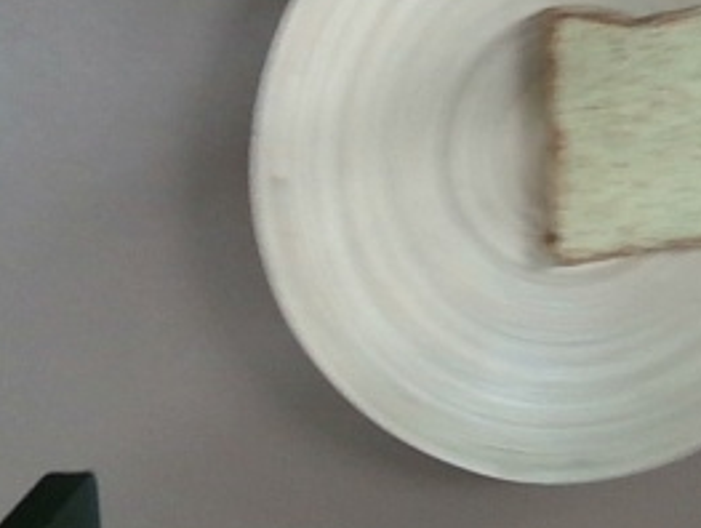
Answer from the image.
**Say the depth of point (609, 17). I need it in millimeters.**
About 450 mm.

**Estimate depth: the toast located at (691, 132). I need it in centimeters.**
Somewhere near 46.0 cm.

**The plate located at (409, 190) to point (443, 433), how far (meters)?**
0.110 m

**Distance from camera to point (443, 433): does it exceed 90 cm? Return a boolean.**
False

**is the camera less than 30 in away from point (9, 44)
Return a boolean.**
True

